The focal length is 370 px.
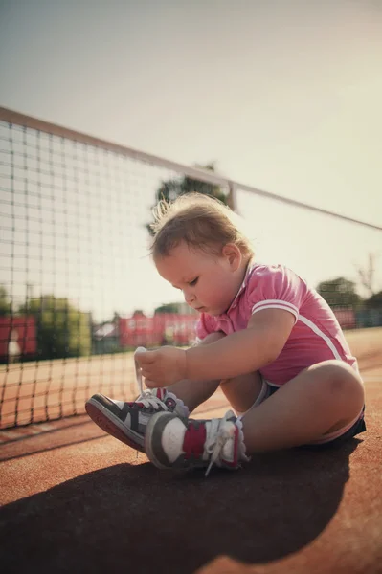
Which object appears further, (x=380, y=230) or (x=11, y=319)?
(x=380, y=230)

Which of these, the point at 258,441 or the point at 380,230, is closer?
the point at 258,441

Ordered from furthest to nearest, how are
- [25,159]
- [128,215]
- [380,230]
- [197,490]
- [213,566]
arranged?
[380,230] → [128,215] → [25,159] → [197,490] → [213,566]

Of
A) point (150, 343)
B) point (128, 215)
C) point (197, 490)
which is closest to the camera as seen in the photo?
point (197, 490)

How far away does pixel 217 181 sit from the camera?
3059 millimetres

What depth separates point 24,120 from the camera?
85.5 inches

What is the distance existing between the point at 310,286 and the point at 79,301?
2.38 m

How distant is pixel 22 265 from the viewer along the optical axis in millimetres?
2385

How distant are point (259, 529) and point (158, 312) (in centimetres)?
1369

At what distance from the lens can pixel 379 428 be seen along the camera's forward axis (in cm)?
128

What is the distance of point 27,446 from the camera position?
154 cm

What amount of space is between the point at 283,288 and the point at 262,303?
0.08 m

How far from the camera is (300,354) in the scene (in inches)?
45.4

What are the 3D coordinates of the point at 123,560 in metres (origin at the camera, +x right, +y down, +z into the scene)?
(-0.10, 0.41, 0.56)

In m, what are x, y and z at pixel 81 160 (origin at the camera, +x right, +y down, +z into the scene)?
(-0.78, -0.91, 2.68)

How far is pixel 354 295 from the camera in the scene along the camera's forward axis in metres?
5.45

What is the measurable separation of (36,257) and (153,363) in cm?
188

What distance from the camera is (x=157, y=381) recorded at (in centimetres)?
95

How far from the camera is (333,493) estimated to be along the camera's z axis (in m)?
0.75

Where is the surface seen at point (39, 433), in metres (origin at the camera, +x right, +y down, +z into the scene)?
(-0.72, 0.70, 1.78)

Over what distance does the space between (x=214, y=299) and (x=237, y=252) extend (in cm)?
18

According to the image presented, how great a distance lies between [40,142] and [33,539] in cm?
229

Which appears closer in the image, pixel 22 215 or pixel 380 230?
pixel 22 215
